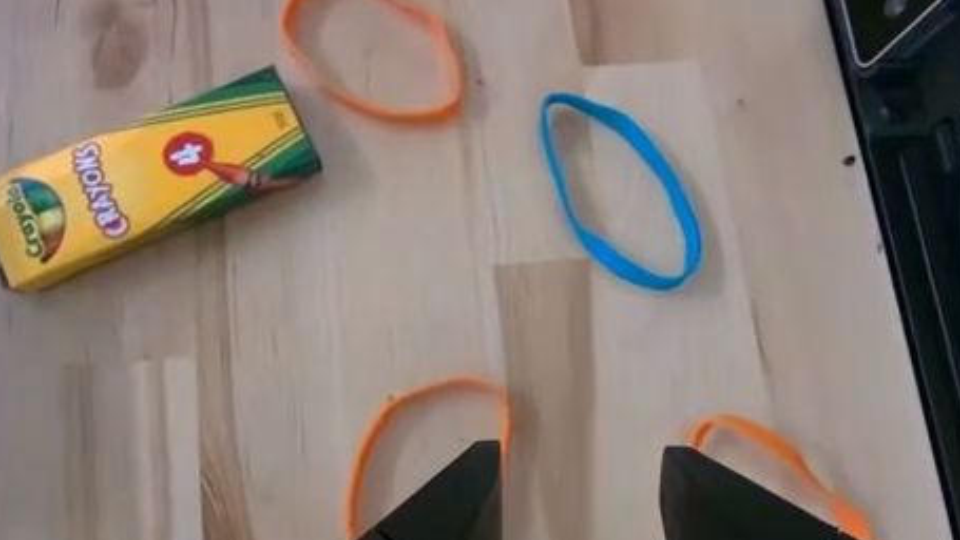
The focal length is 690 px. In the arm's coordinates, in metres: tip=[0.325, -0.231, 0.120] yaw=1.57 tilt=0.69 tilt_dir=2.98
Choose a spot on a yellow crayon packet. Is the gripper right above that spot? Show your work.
Yellow crayon packet: pixel (146, 176)
Spot straight below the gripper: (510, 538)
Gap right in the picture ≈ -0.114 m
Gap up in the picture ≈ 0.104 m
Picture right, in the arm's axes = (cos(yaw), sin(yaw)) = (cos(1.57), sin(1.57)) = (0.001, 1.000)
Picture up, in the arm's axes = (-sin(yaw), cos(yaw)) = (-1.000, 0.001)
Move = gap right × picture right + gap up × picture up = -0.114 × (0.001, 1.000) + 0.104 × (-1.000, 0.001) = (-0.104, -0.114) m
Target = tip + move = (0.325, -0.231) + (-0.104, -0.114) = (0.221, -0.345) m
Distance to move = √((-0.104)² + (-0.114)²) = 0.154 m
Lined up (within 0.02 m)? 0.154 ≥ 0.02, so no
